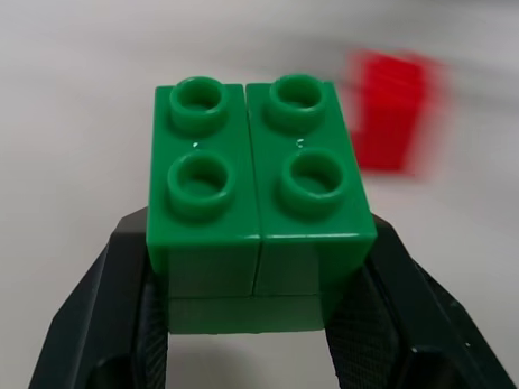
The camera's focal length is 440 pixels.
Tell me how long the green cube located at (203, 219) is, end to end.
about 3.9 cm
From this photo, how wide is the green cube located at (203, 219)?
about 1.7 cm
What's the camera's distance to the green cube located at (203, 219)?
about 6.7 cm
